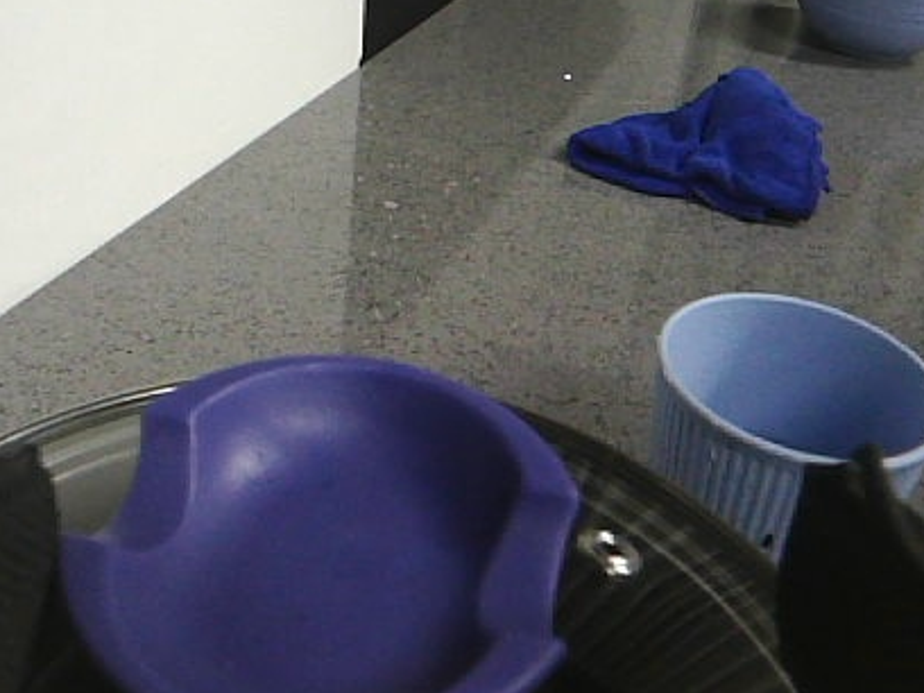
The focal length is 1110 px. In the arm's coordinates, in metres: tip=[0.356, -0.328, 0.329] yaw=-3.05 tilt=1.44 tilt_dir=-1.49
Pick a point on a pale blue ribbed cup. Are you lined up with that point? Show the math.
Pale blue ribbed cup: at (775, 386)
Where the gripper would land if lowered vertically: (415, 652)
Error right in the image: about 0.125 m
Error up in the image: about 0.207 m
Image right, in the arm's axes = (cos(yaw), sin(yaw)) = (cos(-3.05), sin(-3.05)) = (-0.996, -0.091)
Image up, in the arm's axes = (-sin(yaw), cos(yaw)) = (0.091, -0.996)
Move = error right * image right + error up * image up = 0.125 * (-0.996, -0.091) + 0.207 * (0.091, -0.996) = (-0.106, -0.218) m
Target = tip + move = (0.356, -0.328) + (-0.106, -0.218) = (0.250, -0.546) m
Distance to move = sqrt((-0.106)^2 + (-0.218)^2) = 0.242 m
Lined up (within 0.02 m)? 0.242 >= 0.02, so no
